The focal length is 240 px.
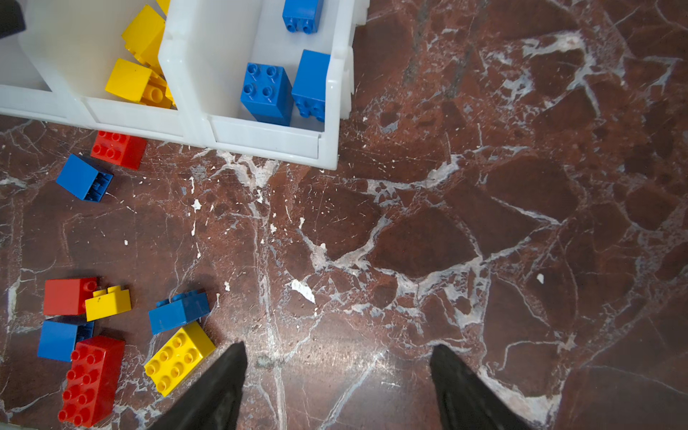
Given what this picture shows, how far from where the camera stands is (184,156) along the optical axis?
0.815ft

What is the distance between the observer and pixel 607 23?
21.4 cm

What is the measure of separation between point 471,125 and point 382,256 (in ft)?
0.451

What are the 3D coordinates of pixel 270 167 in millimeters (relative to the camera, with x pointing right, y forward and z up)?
(-64, 237, 45)

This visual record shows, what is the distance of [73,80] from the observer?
20.5cm

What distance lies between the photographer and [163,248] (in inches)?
9.54

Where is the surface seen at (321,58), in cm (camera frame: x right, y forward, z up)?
(-1.2, 20.3, 12.4)

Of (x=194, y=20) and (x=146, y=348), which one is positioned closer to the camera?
(x=194, y=20)

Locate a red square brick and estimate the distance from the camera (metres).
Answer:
(119, 149), 0.237 metres

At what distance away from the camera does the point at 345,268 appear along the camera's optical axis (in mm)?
220

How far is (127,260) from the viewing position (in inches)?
9.67

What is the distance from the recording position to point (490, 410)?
0.199 ft

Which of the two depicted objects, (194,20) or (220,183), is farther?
(220,183)

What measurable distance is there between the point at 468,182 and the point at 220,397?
0.732 ft

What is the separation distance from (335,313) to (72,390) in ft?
0.799

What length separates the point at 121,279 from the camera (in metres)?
0.245

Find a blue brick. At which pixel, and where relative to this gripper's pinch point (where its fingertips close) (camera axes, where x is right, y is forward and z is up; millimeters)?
[83,177], offset (-251, 148, 87)

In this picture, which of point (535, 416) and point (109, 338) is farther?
point (109, 338)

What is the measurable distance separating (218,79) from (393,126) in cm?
15.7
